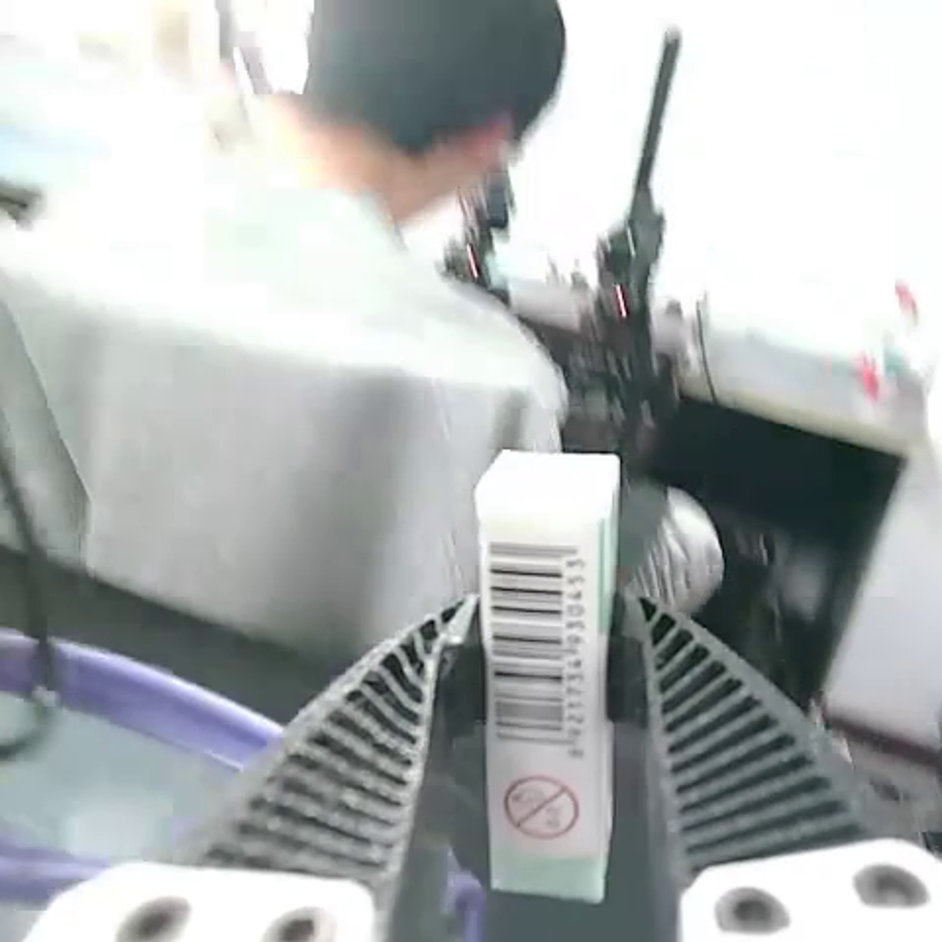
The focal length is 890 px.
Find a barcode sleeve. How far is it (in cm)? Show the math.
Position in the image: (550, 658)
Edges: (485, 675), (605, 678)
Apparent size = √((605 - 485)² + (678 - 675)²) = 120 px
Physical size ≈ 1.7 cm
Depth = focal length · physical size / apparent size = 890 · 1.7 / 120 = 12.6 cm
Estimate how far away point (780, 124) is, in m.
1.45
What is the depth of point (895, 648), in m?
1.69
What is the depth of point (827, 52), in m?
1.39
